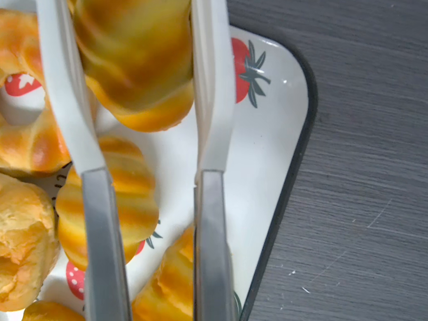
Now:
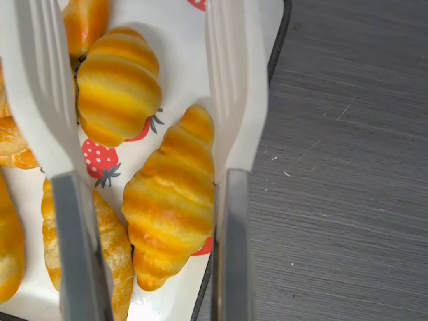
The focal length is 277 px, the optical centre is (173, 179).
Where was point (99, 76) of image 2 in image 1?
[78, 218]
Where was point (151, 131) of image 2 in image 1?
[147, 246]
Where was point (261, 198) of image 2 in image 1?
[276, 318]
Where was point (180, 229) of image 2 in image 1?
out of view
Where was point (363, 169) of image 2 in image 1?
[396, 283]
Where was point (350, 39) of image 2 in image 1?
[387, 132]
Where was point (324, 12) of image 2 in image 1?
[357, 100]
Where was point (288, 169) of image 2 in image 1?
[308, 285]
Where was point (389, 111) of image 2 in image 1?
out of view
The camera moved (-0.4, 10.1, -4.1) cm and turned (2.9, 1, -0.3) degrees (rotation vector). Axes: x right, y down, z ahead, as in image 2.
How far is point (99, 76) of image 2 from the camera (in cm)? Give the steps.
Match in image 1: (78, 218)
Lens distortion: small, but non-square pixels can throw off triangulation
Depth ≈ 20.5 cm
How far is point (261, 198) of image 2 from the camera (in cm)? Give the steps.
Match in image 1: (276, 318)
Lens distortion: small, but non-square pixels can throw off triangulation
Depth ≈ 26.2 cm
